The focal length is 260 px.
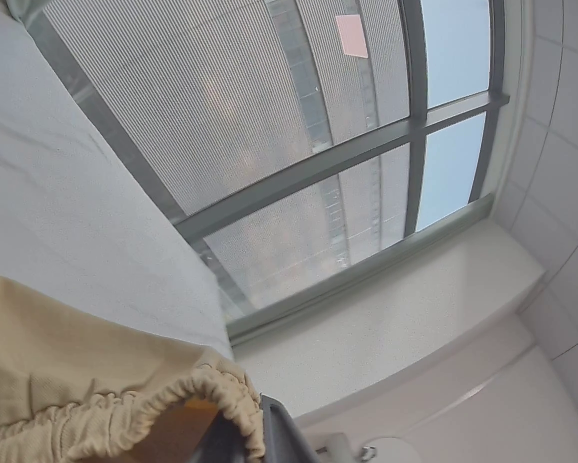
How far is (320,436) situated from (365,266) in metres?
1.575

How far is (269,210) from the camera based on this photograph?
1.526 m

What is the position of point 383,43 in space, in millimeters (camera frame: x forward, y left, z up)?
(1235, -533, 1010)

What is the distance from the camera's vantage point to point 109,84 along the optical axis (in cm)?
86.0

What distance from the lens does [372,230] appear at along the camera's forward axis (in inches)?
79.64

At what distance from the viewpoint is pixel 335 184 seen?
160.2 cm

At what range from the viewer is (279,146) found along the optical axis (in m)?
1.418

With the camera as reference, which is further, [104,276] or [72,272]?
[104,276]

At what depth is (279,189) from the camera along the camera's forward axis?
1.439 metres

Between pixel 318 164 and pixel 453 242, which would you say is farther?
pixel 453 242

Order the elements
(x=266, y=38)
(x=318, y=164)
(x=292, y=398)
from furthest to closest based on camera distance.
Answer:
(x=292, y=398) > (x=318, y=164) > (x=266, y=38)

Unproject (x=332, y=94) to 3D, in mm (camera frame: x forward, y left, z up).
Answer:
(1331, -243, 731)

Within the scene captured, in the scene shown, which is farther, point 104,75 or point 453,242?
point 453,242

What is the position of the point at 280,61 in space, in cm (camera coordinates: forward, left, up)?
(112.2, 1.8, 79.8)

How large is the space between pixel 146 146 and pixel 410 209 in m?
1.902

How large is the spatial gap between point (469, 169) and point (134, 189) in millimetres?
2493

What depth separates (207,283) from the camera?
1.393 metres

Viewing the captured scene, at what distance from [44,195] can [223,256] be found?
119.4 cm

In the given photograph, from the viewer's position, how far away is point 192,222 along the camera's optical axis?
142.3 centimetres

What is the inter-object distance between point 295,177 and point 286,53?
63.7 centimetres

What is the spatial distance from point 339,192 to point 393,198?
510 mm

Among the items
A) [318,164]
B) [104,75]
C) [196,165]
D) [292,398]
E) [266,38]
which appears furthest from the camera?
[292,398]

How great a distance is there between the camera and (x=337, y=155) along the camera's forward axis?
1.508 meters
